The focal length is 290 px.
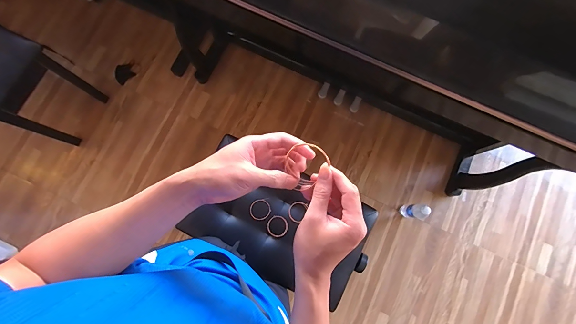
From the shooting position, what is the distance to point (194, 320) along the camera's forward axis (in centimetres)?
33.5

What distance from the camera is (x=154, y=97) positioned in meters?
1.542

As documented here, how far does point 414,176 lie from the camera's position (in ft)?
4.770

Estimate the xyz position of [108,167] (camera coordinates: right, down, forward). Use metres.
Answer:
(-0.946, 0.031, 1.536)

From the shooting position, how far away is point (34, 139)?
4.782ft

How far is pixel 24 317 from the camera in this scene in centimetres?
22.2

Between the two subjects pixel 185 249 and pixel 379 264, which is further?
pixel 379 264

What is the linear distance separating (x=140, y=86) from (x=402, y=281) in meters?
1.652

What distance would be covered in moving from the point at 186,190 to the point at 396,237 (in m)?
1.272

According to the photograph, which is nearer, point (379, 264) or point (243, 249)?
point (243, 249)

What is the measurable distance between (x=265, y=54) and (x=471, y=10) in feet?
3.287

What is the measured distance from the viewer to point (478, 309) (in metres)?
1.341

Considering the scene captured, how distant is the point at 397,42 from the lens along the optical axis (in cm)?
159.5

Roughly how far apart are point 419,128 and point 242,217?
3.424 ft

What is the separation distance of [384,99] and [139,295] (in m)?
1.383

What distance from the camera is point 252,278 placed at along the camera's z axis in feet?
1.756

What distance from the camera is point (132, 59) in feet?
5.175

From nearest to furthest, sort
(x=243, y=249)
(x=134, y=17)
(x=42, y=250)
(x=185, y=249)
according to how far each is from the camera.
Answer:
(x=42, y=250) < (x=185, y=249) < (x=243, y=249) < (x=134, y=17)

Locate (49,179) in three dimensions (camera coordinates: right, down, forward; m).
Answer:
(-1.249, 0.094, 1.527)

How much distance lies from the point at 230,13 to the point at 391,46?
88.2cm

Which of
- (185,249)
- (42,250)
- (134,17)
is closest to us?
(42,250)

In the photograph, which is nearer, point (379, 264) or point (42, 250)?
point (42, 250)

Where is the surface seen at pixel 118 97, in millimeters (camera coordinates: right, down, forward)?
(-908, -347, 1565)
